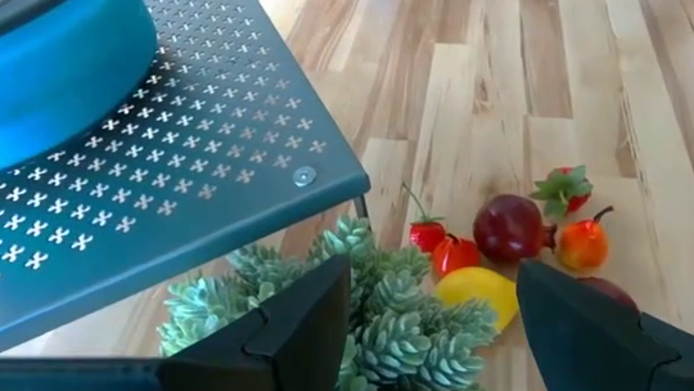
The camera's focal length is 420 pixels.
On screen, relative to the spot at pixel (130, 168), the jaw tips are lower.
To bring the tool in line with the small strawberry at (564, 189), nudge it right.
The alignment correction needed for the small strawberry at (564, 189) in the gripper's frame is 0.113 metres right and 0.034 metres down.
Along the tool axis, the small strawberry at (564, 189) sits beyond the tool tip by 0.198 metres.
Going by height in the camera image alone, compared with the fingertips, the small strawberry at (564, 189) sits higher.
